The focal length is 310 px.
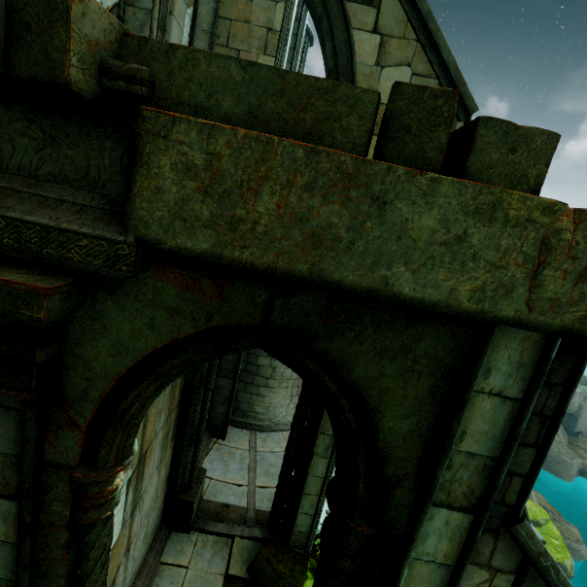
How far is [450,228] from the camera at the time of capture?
1.82 m

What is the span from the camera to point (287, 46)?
908cm

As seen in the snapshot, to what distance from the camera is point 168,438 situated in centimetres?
623

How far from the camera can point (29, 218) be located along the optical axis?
179 cm

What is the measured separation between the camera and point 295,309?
209cm

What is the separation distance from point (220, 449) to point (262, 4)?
1339 cm

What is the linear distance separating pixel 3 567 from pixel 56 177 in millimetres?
3099

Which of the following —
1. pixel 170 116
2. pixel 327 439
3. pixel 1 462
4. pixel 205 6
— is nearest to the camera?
pixel 170 116

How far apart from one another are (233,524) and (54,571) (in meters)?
6.19

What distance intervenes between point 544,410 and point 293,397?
10352mm

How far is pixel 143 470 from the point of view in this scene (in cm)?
508

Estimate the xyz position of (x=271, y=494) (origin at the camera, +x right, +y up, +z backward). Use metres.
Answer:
(-0.64, -5.75, -8.88)

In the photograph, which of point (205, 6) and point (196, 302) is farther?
point (205, 6)

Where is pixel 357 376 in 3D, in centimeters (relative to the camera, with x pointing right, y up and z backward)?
(45, -59, -219)

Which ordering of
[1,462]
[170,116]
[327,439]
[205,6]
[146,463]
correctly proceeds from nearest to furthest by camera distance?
[170,116]
[1,462]
[146,463]
[327,439]
[205,6]

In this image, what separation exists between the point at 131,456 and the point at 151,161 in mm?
2336

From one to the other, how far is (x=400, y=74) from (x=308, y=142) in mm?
4853

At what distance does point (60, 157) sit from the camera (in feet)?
6.26

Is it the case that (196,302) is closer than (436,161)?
No

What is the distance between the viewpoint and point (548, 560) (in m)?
2.41

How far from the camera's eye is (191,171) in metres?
1.76

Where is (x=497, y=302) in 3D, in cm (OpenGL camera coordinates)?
(124, -6, -190)
